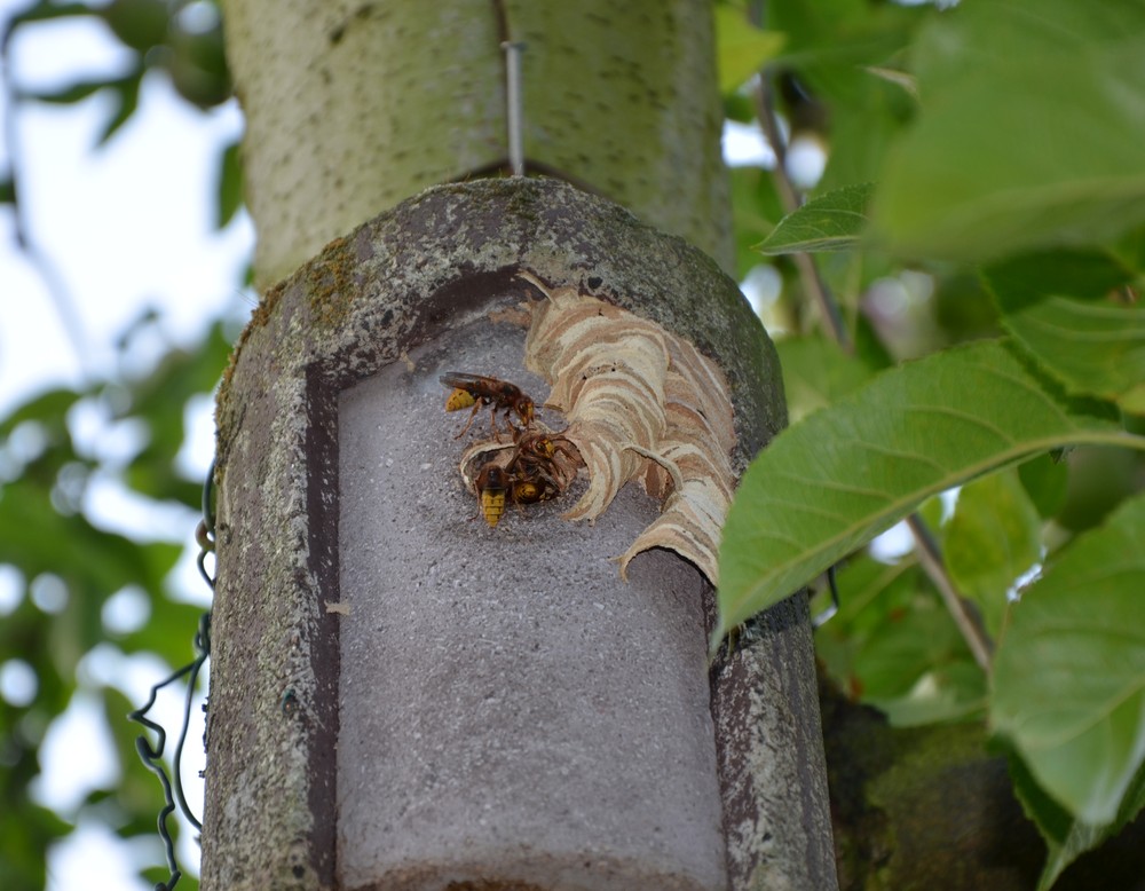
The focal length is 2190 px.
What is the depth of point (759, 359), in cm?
54.2
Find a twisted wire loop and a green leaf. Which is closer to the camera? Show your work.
Twisted wire loop: pixel (192, 675), depth ≈ 57.2 cm
Green leaf: pixel (992, 542), depth ≈ 67.4 cm
Depths: 57.2 < 67.4
Closer to the camera: twisted wire loop
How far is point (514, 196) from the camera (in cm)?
52.4
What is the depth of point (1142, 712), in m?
0.380
